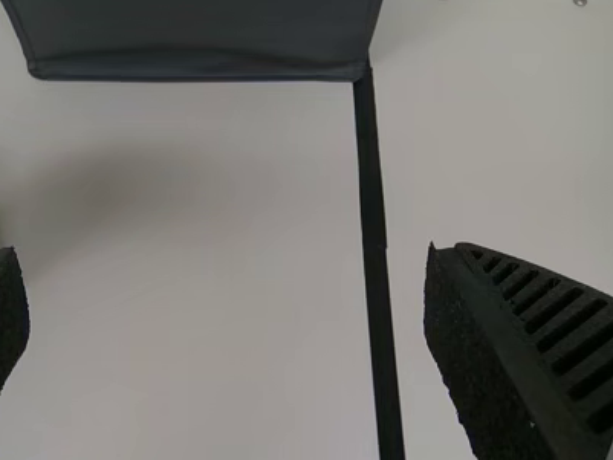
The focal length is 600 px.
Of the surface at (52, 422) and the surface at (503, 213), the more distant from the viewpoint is the surface at (503, 213).
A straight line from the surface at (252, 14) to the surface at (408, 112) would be 16.4 cm long.
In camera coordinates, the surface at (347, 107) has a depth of 53.0 cm.
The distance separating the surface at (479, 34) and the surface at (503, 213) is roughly 19.0 cm.
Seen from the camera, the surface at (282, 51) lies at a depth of 50.5 cm.
